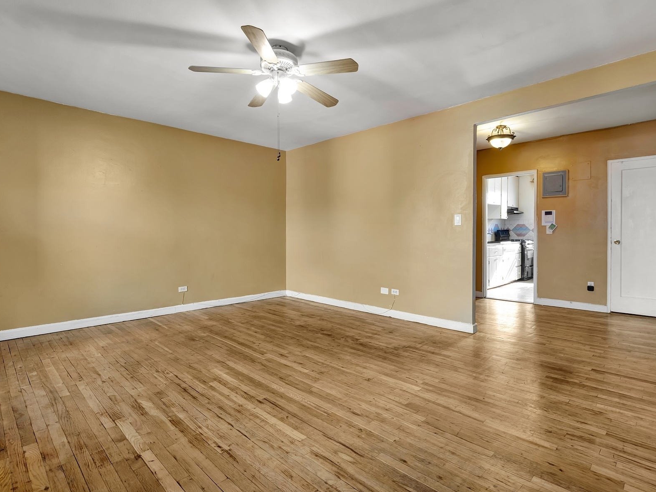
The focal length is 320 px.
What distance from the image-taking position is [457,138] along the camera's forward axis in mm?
3942

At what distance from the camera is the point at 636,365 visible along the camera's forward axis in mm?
2822

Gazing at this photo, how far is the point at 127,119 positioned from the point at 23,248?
2.06 metres

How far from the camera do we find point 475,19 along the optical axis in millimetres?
2321

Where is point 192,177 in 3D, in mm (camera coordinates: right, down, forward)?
(-2134, -1087, 5226)

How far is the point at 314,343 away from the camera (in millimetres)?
3646

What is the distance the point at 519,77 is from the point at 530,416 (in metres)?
3.09

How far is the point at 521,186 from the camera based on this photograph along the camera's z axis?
27.0 ft

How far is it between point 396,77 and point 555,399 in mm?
3123

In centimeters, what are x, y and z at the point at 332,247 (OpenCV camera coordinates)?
(10, 1, 559)

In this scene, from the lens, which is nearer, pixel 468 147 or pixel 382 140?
pixel 468 147

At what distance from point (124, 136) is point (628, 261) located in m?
7.45

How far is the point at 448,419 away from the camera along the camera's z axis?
209cm

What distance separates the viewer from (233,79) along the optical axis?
3321mm

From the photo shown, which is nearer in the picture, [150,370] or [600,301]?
[150,370]

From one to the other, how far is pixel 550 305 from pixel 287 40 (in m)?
5.55

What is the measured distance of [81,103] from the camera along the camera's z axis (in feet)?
13.4

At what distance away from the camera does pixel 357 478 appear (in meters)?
1.60

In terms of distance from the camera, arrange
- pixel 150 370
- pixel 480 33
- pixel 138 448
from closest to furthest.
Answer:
pixel 138 448, pixel 480 33, pixel 150 370

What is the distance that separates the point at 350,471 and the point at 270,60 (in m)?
2.67

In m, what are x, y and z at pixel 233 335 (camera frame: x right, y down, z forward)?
(-1.12, 1.07, 3.96)

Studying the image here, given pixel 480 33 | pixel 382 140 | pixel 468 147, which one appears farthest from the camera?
pixel 382 140

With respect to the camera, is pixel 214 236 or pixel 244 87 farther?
pixel 214 236
